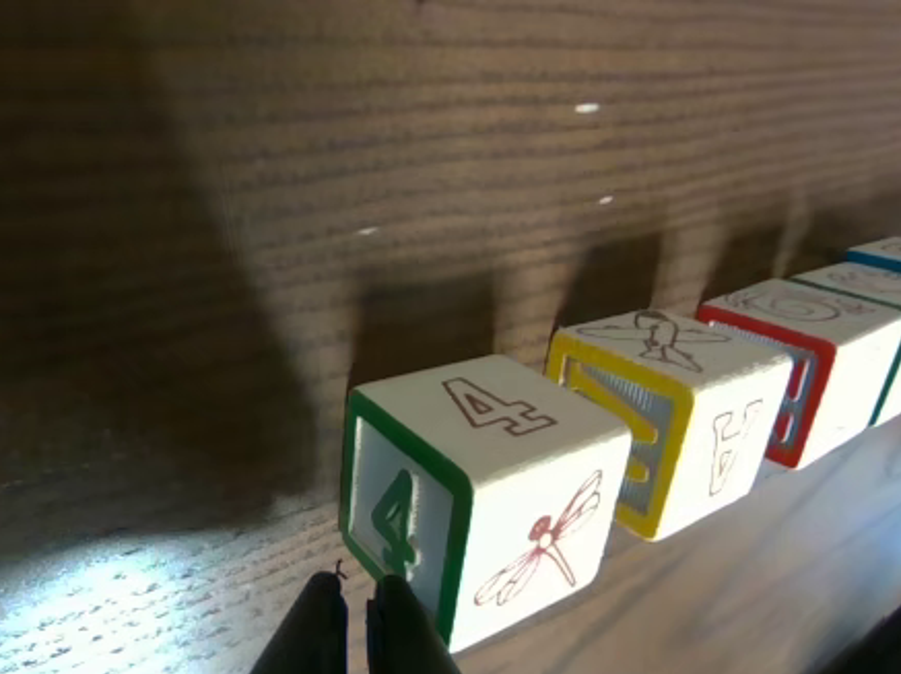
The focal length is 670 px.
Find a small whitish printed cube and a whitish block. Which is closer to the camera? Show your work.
Small whitish printed cube: pixel (483, 452), depth ≈ 8.6 cm
Whitish block: pixel (836, 330), depth ≈ 13.2 cm
Compare the depths: 8.6 < 13.2
Closer to the camera: small whitish printed cube
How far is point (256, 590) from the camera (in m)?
0.108
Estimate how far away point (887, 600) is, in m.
0.410
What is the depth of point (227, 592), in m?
0.105
